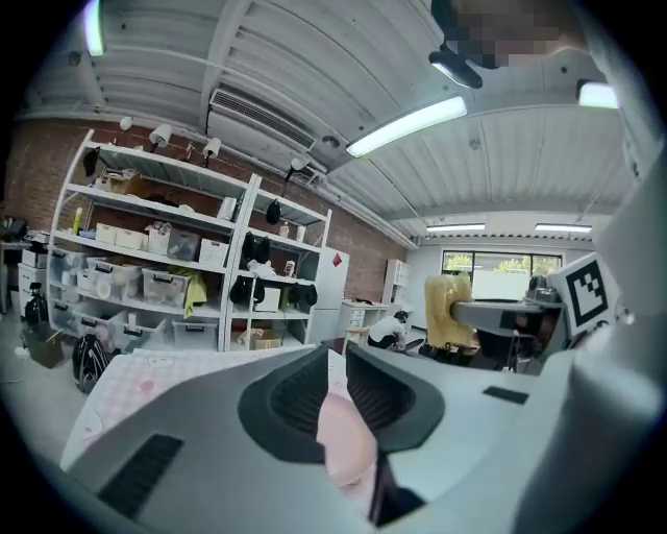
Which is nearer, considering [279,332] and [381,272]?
[279,332]

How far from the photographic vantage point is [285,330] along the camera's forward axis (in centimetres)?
213.1

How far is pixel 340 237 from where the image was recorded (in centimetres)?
299.4

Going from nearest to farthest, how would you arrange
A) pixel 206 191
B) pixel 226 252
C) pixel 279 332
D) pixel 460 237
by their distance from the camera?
pixel 226 252
pixel 206 191
pixel 279 332
pixel 460 237

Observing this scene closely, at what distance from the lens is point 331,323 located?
85.24 inches

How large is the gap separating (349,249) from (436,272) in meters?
2.760

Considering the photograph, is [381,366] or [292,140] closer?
[381,366]

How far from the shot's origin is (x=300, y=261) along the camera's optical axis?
2326 millimetres

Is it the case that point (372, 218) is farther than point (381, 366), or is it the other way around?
point (372, 218)

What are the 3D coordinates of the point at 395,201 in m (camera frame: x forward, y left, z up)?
(2.942, -1.281, 1.342)

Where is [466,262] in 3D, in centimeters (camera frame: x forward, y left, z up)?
(357.5, -369.4, 14.3)

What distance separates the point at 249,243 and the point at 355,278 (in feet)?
7.824

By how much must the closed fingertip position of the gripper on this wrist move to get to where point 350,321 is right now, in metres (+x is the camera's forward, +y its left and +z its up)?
(2.375, -0.287, -0.838)

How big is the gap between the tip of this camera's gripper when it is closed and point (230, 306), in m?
1.573

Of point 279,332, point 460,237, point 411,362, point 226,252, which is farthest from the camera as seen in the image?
point 460,237

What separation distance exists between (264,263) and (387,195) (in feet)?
8.392

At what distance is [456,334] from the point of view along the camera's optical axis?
15.3 centimetres

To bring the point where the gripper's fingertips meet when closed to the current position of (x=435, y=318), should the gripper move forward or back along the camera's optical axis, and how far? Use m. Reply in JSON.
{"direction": "forward", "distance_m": 0.053}

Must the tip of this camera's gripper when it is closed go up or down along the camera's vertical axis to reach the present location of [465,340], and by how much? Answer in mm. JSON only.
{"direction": "down", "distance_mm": 38}

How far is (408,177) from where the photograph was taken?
2.127 metres

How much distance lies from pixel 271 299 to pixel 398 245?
12.992 feet

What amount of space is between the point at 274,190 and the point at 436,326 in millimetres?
2513

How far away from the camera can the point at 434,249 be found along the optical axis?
4147 millimetres

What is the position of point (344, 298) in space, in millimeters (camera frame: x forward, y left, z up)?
(3103, -236, -630)

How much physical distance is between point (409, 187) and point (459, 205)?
3.337ft

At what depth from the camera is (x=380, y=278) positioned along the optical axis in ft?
12.783

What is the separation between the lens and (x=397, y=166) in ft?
6.416
